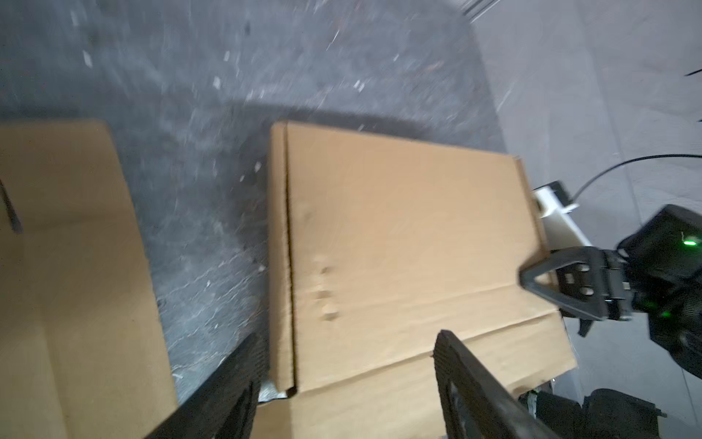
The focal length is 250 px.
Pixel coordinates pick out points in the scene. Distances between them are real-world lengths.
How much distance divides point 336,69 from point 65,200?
9.93 inches

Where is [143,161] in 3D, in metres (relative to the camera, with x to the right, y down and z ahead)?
(-0.136, -0.028, 0.161)

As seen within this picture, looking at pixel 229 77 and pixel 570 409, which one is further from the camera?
pixel 570 409

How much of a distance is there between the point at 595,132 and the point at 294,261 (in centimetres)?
70.3

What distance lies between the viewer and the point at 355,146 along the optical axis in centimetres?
20.2

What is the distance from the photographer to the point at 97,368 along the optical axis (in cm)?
13.1

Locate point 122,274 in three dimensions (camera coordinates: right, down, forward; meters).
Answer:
(-0.132, 0.036, 0.142)

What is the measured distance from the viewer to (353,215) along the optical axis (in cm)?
18.4

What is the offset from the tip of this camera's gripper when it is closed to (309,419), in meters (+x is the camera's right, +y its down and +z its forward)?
(-0.023, 0.063, 0.047)

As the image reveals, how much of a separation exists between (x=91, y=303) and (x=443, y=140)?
0.434 metres

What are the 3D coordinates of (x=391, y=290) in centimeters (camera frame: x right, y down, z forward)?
(3.0, 5.7, 18.2)

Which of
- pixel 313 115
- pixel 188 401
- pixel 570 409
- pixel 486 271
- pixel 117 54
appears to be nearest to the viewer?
pixel 188 401

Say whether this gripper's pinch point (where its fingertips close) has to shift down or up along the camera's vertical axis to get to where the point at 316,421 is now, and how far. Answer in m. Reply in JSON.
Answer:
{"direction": "down", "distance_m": 0.065}

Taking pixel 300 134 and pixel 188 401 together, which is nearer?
pixel 188 401

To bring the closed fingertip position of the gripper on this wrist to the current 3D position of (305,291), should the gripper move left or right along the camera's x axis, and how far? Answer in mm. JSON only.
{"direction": "left", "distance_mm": 28}

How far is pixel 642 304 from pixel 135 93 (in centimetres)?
51.5

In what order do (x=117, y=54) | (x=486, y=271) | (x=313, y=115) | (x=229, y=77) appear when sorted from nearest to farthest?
(x=117, y=54) < (x=229, y=77) < (x=486, y=271) < (x=313, y=115)

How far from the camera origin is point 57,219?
13.3cm

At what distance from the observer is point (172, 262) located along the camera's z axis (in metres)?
0.161

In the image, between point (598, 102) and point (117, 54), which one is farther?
point (598, 102)

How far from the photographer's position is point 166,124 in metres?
0.173

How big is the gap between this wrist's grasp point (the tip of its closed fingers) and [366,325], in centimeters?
7.8

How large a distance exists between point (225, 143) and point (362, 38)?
9.36 inches

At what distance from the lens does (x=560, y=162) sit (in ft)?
1.913

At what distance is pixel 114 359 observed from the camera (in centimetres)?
13.5

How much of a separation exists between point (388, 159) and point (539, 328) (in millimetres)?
222

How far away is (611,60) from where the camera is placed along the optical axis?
492 mm
